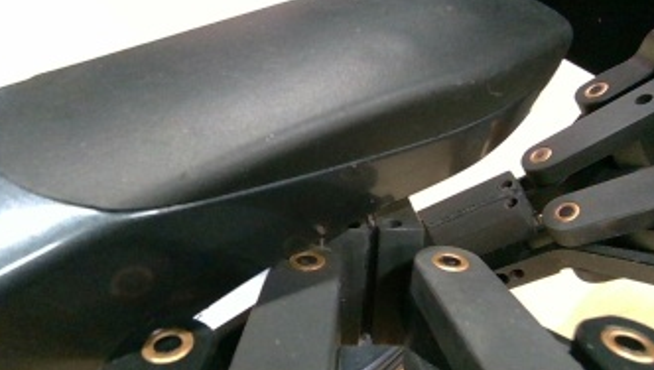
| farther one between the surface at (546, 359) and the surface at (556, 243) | the surface at (556, 243) |
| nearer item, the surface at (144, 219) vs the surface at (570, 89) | the surface at (144, 219) |
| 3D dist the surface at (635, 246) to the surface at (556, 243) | 1.5 cm |
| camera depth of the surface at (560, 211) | 9.0 cm |
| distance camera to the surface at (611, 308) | 15.1 cm |
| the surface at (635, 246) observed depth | 8.9 cm |
